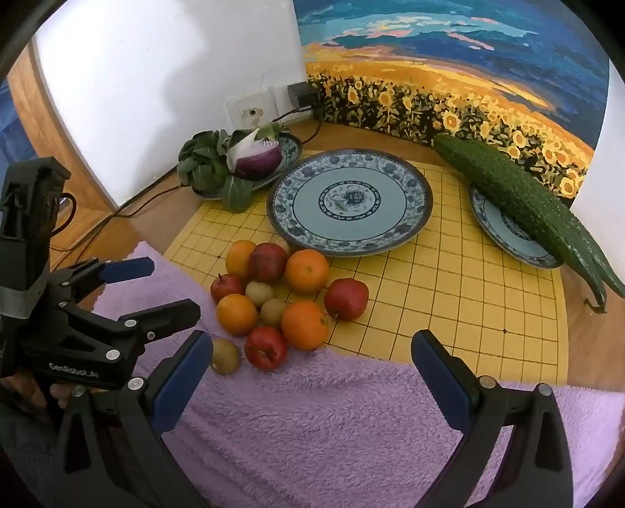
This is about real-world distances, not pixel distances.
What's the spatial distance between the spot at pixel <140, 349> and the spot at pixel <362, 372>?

5.2 inches

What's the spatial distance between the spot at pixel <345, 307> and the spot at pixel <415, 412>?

3.5 inches

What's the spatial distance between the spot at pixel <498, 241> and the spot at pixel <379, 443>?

8.0 inches

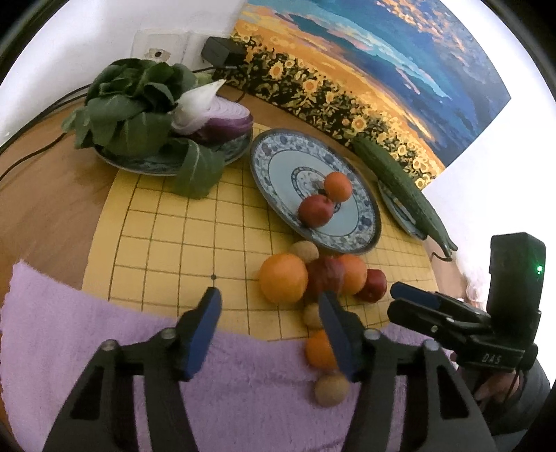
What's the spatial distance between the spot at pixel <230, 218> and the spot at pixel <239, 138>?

3.6 inches

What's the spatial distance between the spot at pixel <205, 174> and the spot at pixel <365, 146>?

10.0 inches

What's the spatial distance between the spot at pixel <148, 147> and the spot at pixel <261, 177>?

4.1 inches

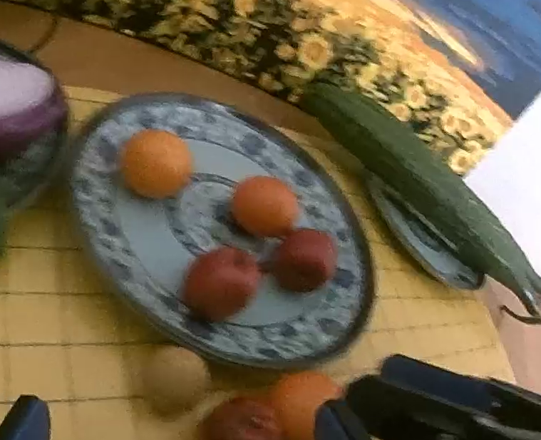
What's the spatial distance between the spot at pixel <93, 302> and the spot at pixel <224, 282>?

2.1 inches

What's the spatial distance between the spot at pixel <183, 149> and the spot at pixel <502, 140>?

14.5 inches

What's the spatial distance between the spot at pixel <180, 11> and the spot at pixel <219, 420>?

12.1 inches

